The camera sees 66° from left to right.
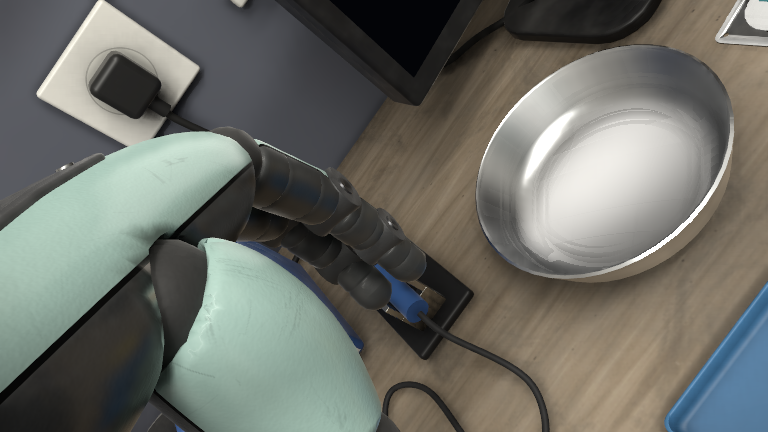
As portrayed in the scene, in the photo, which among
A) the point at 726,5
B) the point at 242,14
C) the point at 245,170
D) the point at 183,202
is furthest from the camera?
the point at 242,14

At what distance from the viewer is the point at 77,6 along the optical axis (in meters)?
0.42

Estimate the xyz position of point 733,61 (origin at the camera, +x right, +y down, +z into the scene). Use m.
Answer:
(0.199, -0.088, 0.337)

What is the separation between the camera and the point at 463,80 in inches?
19.58

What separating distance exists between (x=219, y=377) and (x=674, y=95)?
1.113 feet

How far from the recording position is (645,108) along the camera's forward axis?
0.36 m

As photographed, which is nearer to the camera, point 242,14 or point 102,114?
point 102,114

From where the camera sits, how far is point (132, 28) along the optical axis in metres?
0.43

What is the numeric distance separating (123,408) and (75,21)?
0.44 metres

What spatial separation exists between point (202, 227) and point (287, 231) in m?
0.08

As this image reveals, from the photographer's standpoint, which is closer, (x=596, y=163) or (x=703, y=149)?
(x=703, y=149)

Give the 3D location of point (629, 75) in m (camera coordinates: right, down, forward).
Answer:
(0.149, -0.085, 0.359)

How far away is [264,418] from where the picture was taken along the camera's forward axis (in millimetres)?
77

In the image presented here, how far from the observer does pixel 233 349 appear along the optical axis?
75 millimetres

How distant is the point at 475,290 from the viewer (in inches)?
15.32

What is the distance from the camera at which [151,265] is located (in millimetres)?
75

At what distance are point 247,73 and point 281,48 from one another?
3.6 cm

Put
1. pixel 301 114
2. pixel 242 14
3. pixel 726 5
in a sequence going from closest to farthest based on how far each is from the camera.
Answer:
1. pixel 726 5
2. pixel 242 14
3. pixel 301 114

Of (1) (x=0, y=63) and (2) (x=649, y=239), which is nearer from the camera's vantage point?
(2) (x=649, y=239)

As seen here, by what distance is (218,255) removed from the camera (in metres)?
0.08

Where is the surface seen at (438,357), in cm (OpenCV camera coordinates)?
(3.5, 9.2, 38.5)

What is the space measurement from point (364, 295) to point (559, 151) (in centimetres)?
25.4

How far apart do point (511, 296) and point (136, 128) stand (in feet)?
1.02
